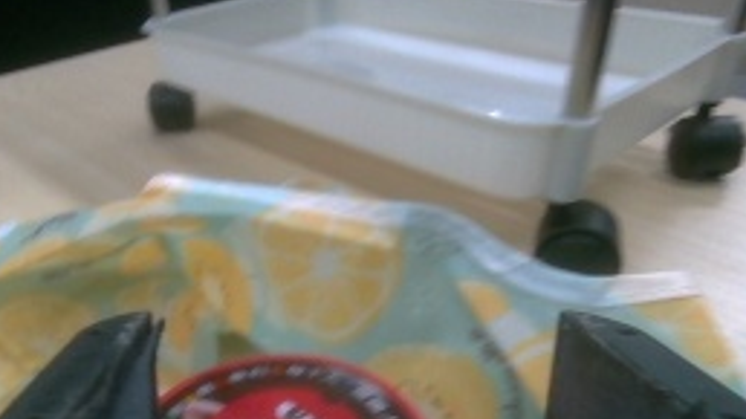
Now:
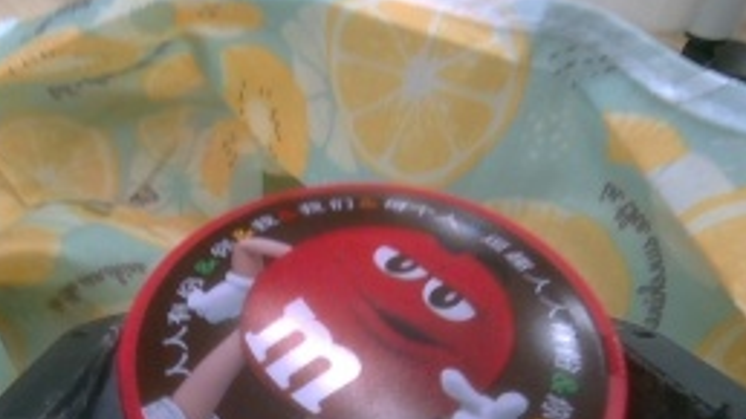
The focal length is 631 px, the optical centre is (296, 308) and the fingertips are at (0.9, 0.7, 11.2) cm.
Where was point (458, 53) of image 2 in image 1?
[348, 246]
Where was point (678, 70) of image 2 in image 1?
[496, 252]
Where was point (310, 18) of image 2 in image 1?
[242, 226]
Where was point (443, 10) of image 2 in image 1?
[335, 215]
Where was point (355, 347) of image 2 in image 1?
out of view
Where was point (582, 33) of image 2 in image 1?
[436, 225]
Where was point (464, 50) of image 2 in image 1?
[352, 243]
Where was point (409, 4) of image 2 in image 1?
[310, 213]
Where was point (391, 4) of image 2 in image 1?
[297, 214]
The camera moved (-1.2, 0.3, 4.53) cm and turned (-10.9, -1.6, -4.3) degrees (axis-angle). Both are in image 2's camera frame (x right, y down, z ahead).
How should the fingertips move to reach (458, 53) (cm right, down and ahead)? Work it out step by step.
In image 1: (348, 246)
Lens distortion: small
Without the rotation = (348, 246) rotated by (10.9, 1.6, 4.3) degrees = (377, 126)
Shift in x = 377 - 458 = -81 px
Pixels from centre = 377 - 296 = 81 px
Depth = (focal length · move right - pixels from centre · move ahead) / shift = (631 · (-1.2) - 81 · 4.53) / (-81) = (-757.2 - 366.93) / (-81) = -1124.13 / (-81) = 13.9 cm
Right of the camera = (x - centre x) · depth / focal length = (458 - 296) · 13.9 / 631 = 3.6 cm
Down from the camera = (y - centre y) · depth / focal length = (53 - 308) · 13.9 / 631 = -5.6 cm
From the fingertips = (right, down, depth) - fingertips = (3.6, -5.6, 13.9) - (0.9, 0.7, 11.2) = (2.7, -6.3, 2.7) cm
Between the fingers? no
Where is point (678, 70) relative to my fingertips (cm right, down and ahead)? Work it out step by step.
In image 1: (496, 252)
Lens distortion: small
Without the rotation = (496, 252) rotated by (10.9, 1.6, 4.3) degrees = (531, 143)
Shift in x = 531 - 678 = -147 px
Pixels from centre = 531 - 296 = 235 px
Depth = (focal length · move right - pixels from centre · move ahead) / shift = (631 · (-1.2) - 235 · 4.53) / (-147) = (-757.2 - 1064.55) / (-147) = -1821.75 / (-147) = 12.4 cm
Right of the camera = (x - centre x) · depth / focal length = (678 - 296) · 12.4 / 631 = 7.5 cm
Down from the camera = (y - centre y) · depth / focal length = (70 - 308) · 12.4 / 631 = -4.7 cm
From the fingertips = (right, down, depth) - fingertips = (7.5, -4.7, 12.4) - (0.9, 0.7, 11.2) = (6.6, -5.4, 1.2) cm
Between the fingers? no
